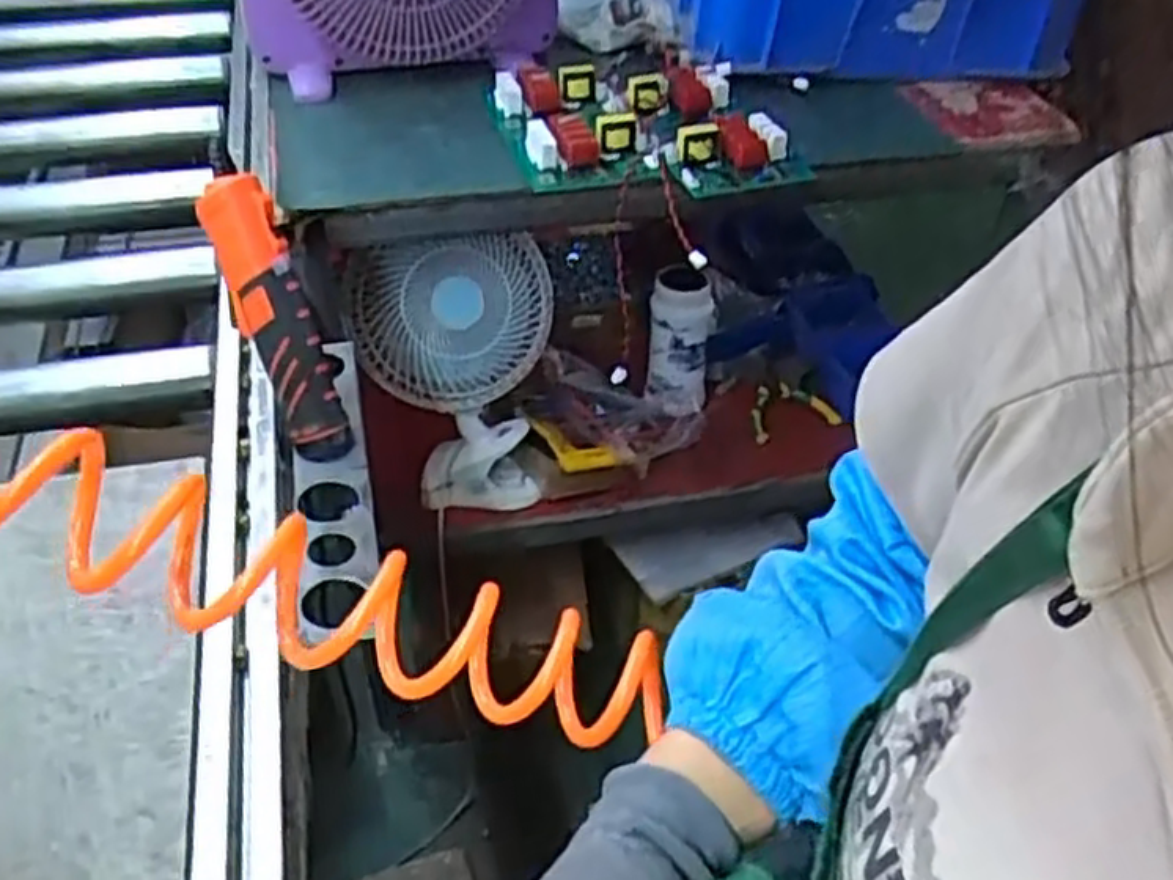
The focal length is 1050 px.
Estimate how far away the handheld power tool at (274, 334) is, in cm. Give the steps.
Opposite edges: (221, 176), (330, 462)
Actual span across the view ≈ 20.6 cm
Span in the image = √((330 - 221)² + (462 - 176)²) = 306 px
Depth = focal length · actual span / span in the image = 1050 · 20.6 / 306 = 70.7 cm
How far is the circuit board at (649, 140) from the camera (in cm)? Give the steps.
Opposite edges: (495, 126), (787, 136)
Actual span across the view ≈ 27.5 cm
Span in the image = √((787 - 495)² + (136 - 126)²) = 292 px
Depth = focal length · actual span / span in the image = 1050 · 27.5 / 292 = 98.9 cm
